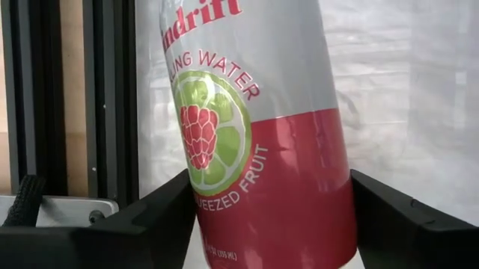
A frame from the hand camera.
Input: Give me the range from the camera to the pink-and-white canned beverage near <245, 47>. (Unit: millimetres)
Output: 72
Input: Checking alignment with the black frame rail near <31, 16>: does the arm go left or right?
Output: left
Input: Could you tell me the side and height adjustment to line the gripper up with the pink-and-white canned beverage near <245, 47> (millimetres)? Positive means left and up.
Output: (+9, +56)
Input: Is the black frame rail near <31, 16> beyond where the jaws end up after a 40 mm advance along their pointing direction? (Y/N)
Output: Y
